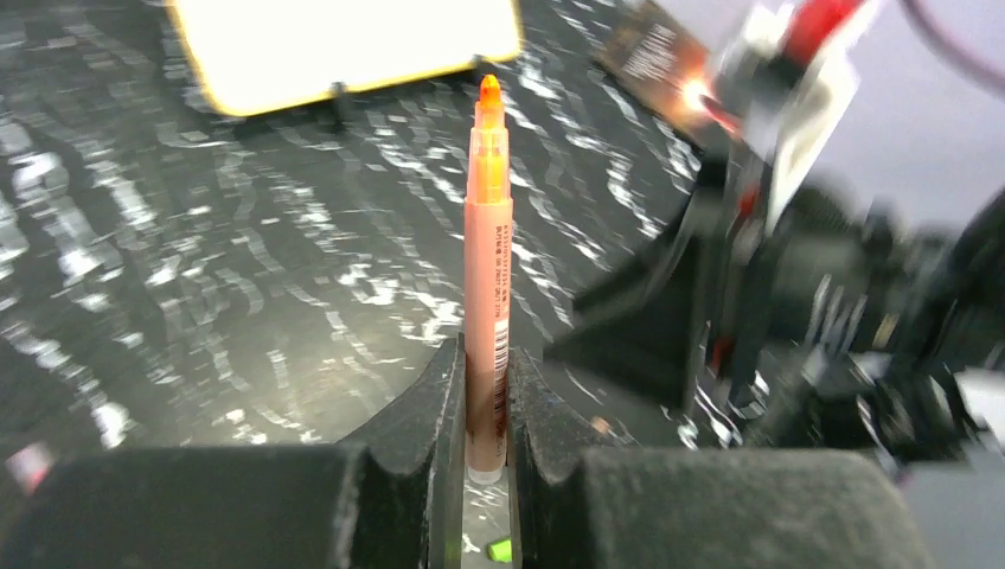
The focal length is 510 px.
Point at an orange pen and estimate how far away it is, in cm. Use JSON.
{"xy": [486, 202], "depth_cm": 10.6}
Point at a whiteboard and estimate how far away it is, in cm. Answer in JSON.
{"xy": [274, 50], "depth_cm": 38.7}
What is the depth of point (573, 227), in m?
0.502
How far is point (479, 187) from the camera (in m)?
0.106
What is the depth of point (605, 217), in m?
0.524
